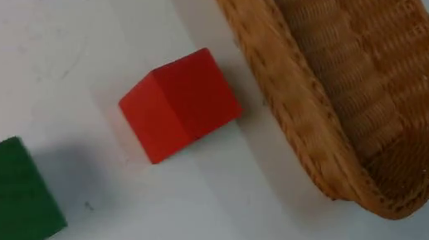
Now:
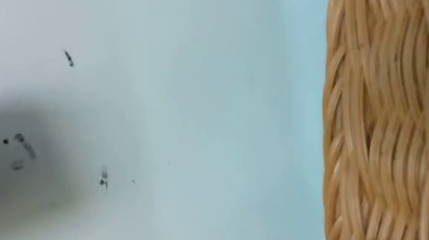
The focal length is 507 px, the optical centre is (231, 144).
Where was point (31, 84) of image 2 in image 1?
[230, 55]
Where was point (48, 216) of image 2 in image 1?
[253, 119]
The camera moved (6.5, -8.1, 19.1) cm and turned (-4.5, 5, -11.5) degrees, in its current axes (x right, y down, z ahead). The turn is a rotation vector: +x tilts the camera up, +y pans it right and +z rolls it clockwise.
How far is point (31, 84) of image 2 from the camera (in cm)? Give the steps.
In image 1: (230, 55)
Lens distortion: small
Corrected for the turn = (230, 55) rotated by (4.5, -5, 11.5) degrees = (208, 10)
Parallax in x = 208 − 31 = 177 px
Pixels from centre = 208 − 231 = -23 px
Depth = (focal length × move right − pixels from centre × move ahead) / parallax = (507 × 6.5 − (-23) × 19.1) / 177 = (3295.5 − (-439.3)) / 177 = 3734.8 / 177 = 21.1 cm
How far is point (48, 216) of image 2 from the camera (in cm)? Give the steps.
In image 1: (253, 119)
Lens distortion: small
Corrected for the turn = (253, 119) rotated by (4.5, -5, 11.5) degrees = (218, 80)
Parallax in x = 218 − 48 = 170 px
Pixels from centre = 218 − 231 = -13 px
Depth = (focal length × move right − pixels from centre × move ahead) / parallax = (507 × 6.5 − (-13) × 19.1) / 170 = (3295.5 − (-248.3)) / 170 = 3543.8 / 170 = 20.8 cm
